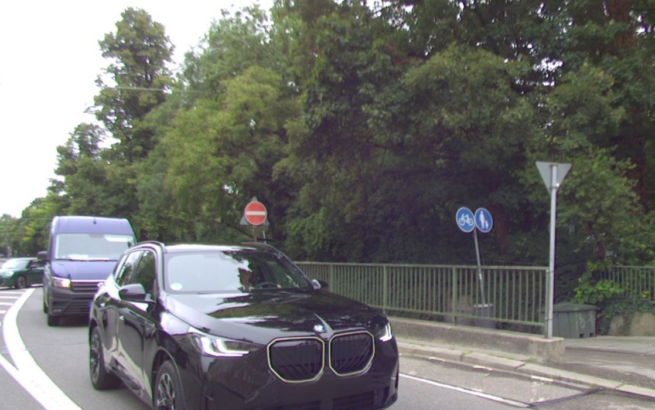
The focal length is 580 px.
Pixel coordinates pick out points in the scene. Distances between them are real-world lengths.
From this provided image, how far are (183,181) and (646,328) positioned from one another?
18.0m

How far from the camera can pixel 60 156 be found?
70164 millimetres

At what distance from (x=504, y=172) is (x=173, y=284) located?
13209mm

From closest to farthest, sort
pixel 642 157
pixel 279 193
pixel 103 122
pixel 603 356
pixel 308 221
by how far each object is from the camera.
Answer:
pixel 603 356 < pixel 642 157 < pixel 308 221 < pixel 279 193 < pixel 103 122

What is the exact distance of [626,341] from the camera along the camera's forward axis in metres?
11.9

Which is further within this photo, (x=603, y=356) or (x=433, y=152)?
(x=433, y=152)

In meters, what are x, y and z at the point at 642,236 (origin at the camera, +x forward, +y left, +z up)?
(16.35, -9.37, -0.86)

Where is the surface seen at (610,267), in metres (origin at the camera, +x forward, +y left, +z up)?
(13.57, -6.96, -1.46)

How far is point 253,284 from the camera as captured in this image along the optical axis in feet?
23.0

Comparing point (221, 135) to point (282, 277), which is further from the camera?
point (221, 135)

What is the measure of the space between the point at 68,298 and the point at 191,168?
11.3 metres

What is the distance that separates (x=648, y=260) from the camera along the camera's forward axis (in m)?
14.7

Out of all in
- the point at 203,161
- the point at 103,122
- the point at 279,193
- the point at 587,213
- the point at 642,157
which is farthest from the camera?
the point at 103,122

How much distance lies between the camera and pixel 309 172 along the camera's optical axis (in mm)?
15664

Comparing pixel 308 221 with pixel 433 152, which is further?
pixel 308 221

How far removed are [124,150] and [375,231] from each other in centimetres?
3323

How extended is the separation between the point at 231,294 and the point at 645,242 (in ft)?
39.2

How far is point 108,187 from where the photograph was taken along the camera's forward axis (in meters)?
52.8

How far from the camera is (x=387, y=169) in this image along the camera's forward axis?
23.4 meters

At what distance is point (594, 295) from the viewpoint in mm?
13674

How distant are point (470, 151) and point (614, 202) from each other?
465cm

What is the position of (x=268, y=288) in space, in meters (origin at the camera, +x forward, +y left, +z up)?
(6.41, 0.63, -0.88)

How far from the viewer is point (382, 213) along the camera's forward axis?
2087 centimetres
